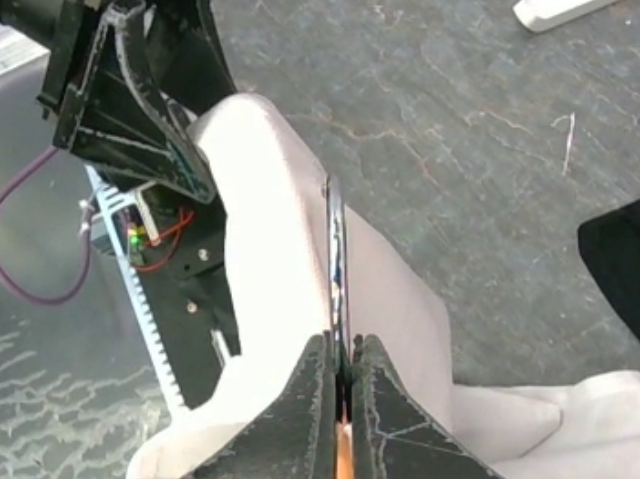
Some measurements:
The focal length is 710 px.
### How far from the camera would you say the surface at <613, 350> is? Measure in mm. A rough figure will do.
581

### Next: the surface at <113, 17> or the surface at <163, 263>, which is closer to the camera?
surface at <113, 17>

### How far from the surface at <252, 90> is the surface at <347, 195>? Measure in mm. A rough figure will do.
170

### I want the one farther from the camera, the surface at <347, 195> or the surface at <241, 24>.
surface at <241, 24>

